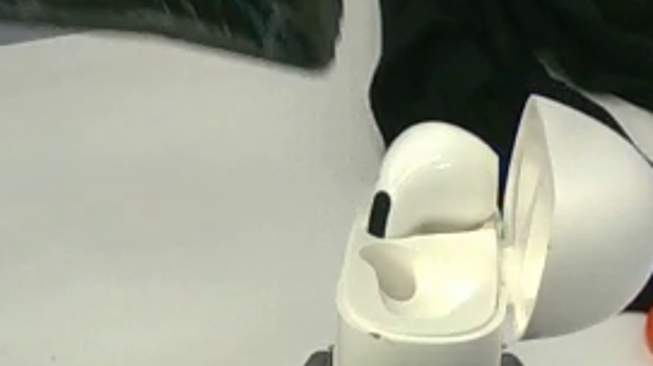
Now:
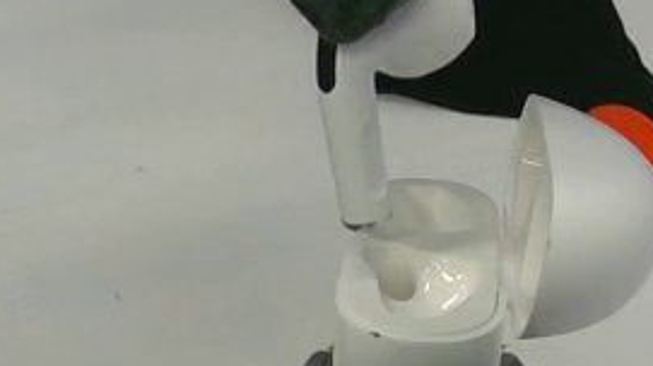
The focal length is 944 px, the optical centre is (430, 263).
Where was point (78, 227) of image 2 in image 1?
out of view
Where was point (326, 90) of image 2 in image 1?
moved
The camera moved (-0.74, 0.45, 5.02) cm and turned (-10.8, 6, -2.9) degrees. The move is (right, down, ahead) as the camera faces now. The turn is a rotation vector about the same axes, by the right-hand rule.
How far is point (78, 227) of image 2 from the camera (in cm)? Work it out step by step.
In image 1: out of view, so can't triangulate
Depth ≈ 41.4 cm
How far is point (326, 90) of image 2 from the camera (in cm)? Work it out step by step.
In image 1: it moved, so can't triangulate
Depth ≈ 10.4 cm
